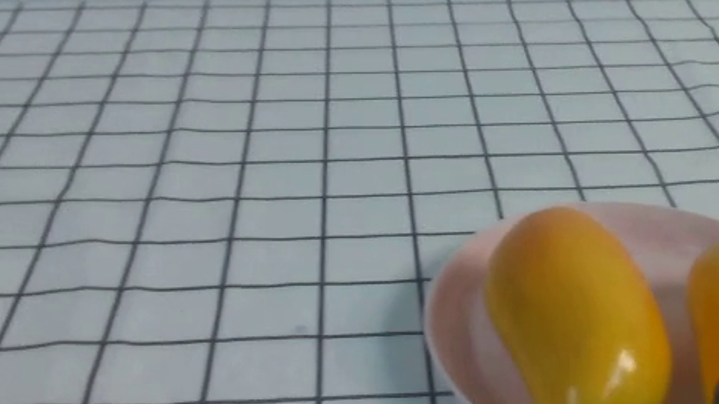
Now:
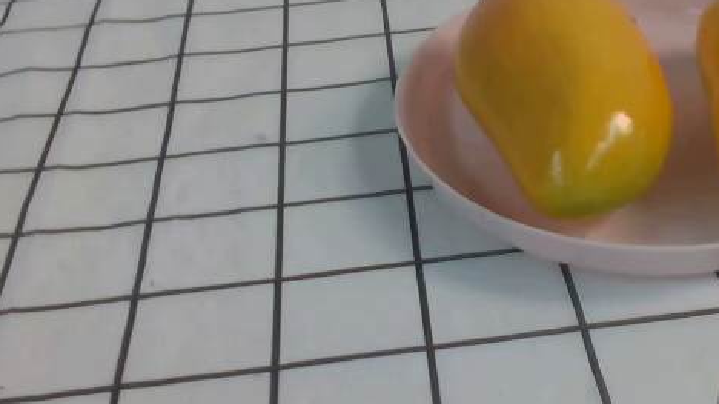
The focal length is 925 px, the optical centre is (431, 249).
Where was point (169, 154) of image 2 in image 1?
[220, 337]
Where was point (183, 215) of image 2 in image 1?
[232, 400]
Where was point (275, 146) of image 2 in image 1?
[314, 339]
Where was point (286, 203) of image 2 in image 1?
[324, 397]
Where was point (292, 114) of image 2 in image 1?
[329, 307]
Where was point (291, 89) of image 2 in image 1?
[328, 282]
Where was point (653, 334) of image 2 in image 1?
out of view
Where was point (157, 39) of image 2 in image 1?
[209, 220]
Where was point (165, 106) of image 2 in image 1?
[215, 289]
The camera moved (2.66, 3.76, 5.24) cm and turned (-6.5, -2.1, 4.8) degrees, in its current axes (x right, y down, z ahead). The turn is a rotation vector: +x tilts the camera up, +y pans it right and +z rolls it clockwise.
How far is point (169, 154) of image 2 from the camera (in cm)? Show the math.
In image 1: (220, 337)
Lens distortion: small
Corrected for the turn = (220, 337) rotated by (6.5, 2.1, -4.8) degrees = (260, 247)
Parallax in y = 247 - 154 = 93 px
Pixels from centre = 247 - 249 = -2 px
Depth = (focal length * move down - pixels from centre * move ahead) / parallax = (925 * 3.76 - (-2) * 5.24) / 93 = (3478 - (-10.48)) / 93 = 3488.48 / 93 = 37.5 cm
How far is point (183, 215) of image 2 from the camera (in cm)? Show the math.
In image 1: (232, 400)
Lens distortion: small
Corrected for the turn = (232, 400) rotated by (6.5, 2.1, -4.8) degrees = (278, 308)
Parallax in x = 278 - 183 = 95 px
Pixels from centre = 278 - 431 = -153 px
Depth = (focal length * move right - pixels from centre * move ahead) / parallax = (925 * 2.66 - (-153) * 5.24) / 95 = (2460.5 - (-801.72)) / 95 = 3262.22 / 95 = 34.3 cm
